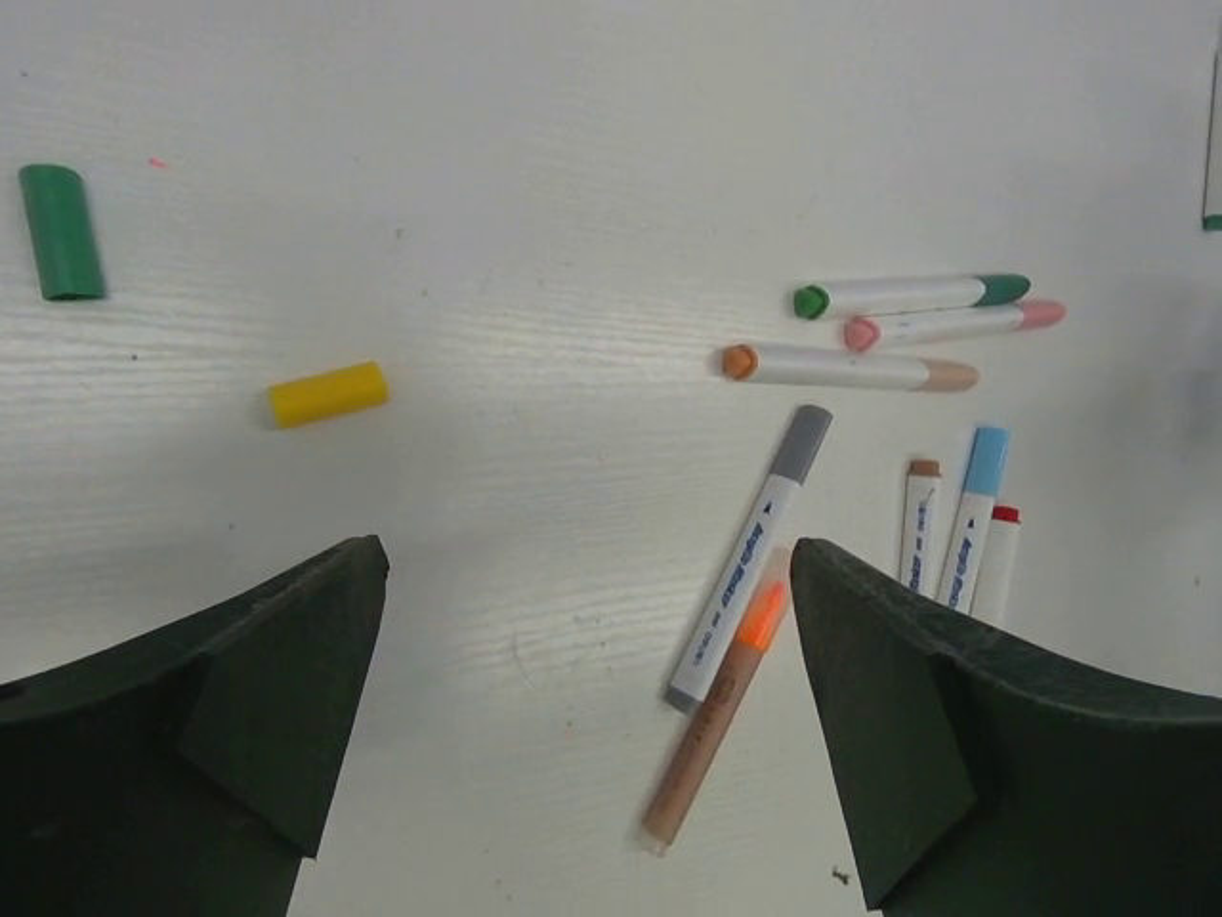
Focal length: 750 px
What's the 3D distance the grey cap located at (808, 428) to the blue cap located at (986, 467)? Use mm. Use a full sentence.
The blue cap located at (986, 467) lies at a distance from the grey cap located at (808, 428) of about 101mm.
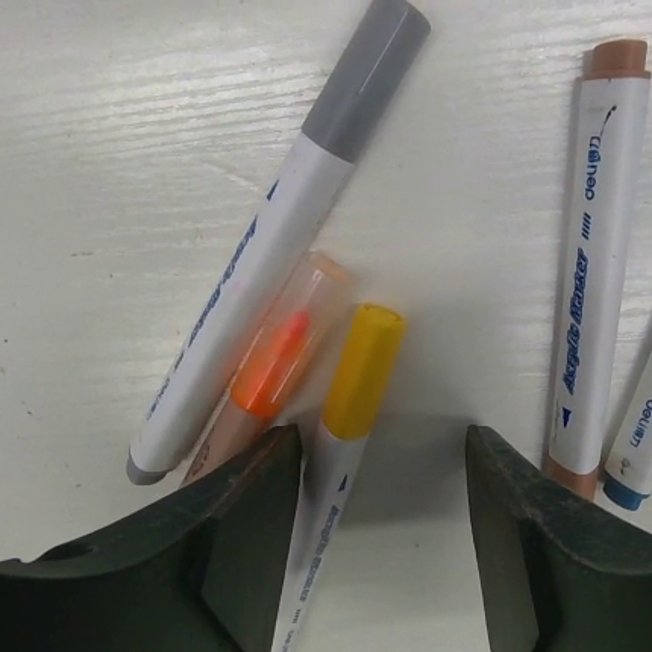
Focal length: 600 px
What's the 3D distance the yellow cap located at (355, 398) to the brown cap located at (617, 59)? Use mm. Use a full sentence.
The brown cap located at (617, 59) lies at a distance from the yellow cap located at (355, 398) of about 88mm.
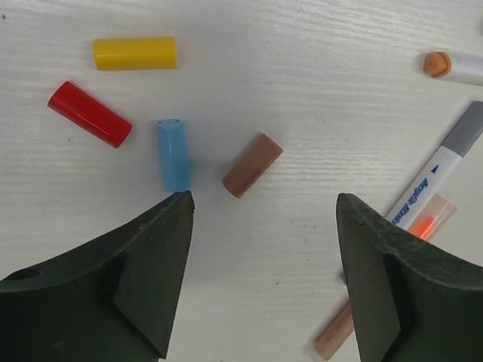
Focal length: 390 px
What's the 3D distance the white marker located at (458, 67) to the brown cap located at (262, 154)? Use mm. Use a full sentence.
The brown cap located at (262, 154) lies at a distance from the white marker located at (458, 67) of about 103mm.
